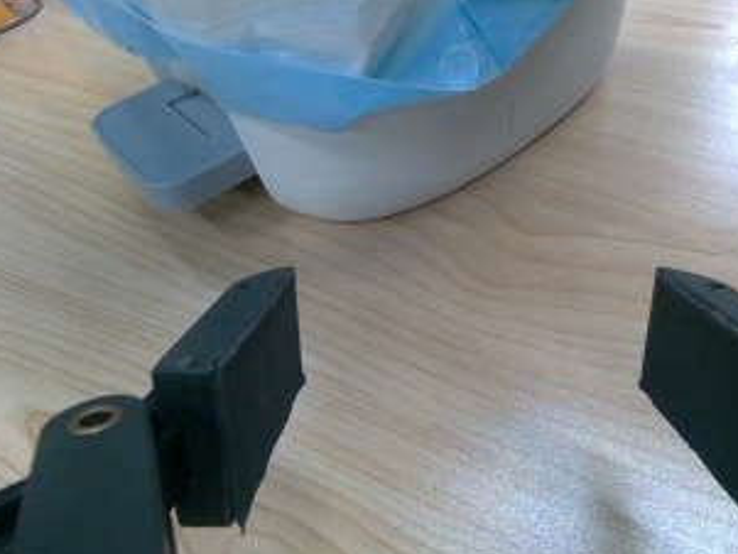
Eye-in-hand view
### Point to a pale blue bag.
x=312, y=82

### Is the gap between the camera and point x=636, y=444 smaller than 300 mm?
Yep.

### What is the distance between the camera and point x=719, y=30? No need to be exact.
Approximately 228 mm.

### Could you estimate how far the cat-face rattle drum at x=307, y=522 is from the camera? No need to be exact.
I can't answer that: there isn't a cat-face rattle drum in the photo.

